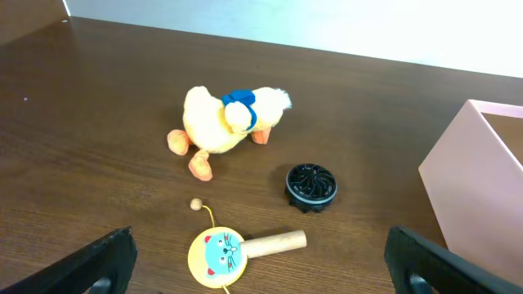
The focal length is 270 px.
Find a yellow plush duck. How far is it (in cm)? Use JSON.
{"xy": [221, 119], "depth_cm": 28.0}
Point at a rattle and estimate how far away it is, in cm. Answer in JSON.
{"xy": [221, 251], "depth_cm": 22.1}
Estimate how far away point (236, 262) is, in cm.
21.7
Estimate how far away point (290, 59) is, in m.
0.533
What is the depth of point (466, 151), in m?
0.250
